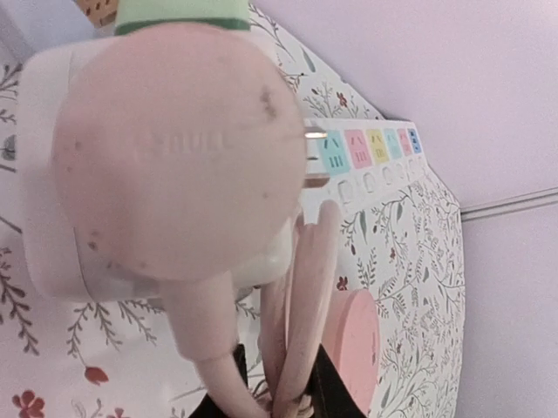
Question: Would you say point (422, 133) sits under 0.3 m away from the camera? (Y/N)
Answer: N.

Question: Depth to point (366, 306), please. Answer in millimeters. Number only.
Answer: 194

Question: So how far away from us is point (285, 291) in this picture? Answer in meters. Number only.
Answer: 0.075

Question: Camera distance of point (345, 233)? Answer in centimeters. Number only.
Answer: 26.1

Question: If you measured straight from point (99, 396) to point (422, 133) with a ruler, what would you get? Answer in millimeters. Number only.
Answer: 469

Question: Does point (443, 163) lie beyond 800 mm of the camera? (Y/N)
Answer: N.

